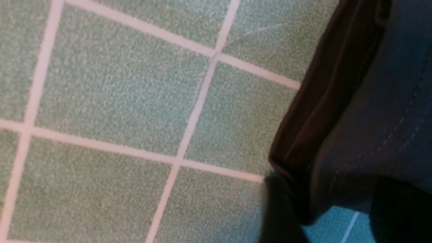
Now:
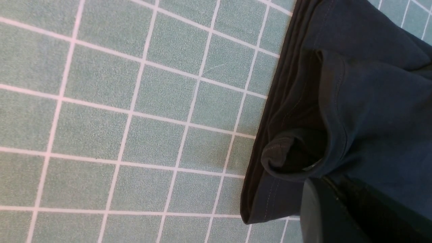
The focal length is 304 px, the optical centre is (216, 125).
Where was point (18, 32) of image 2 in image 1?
out of view
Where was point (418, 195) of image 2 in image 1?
out of view
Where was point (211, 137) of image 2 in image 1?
[215, 185]
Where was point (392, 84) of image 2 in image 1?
out of view
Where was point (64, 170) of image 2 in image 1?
out of view
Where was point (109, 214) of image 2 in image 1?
out of view
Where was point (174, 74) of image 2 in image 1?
[127, 30]
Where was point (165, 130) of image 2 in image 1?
[100, 168]
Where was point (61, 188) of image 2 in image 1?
out of view
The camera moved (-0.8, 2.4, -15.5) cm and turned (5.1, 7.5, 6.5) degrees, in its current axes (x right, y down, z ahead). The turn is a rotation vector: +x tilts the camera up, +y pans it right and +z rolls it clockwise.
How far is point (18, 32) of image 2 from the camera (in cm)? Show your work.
In image 1: out of view, so can't triangulate
Depth by eye ≈ 19.3 cm
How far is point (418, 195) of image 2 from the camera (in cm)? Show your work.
In image 1: out of view, so can't triangulate
Depth by eye ≈ 39.1 cm
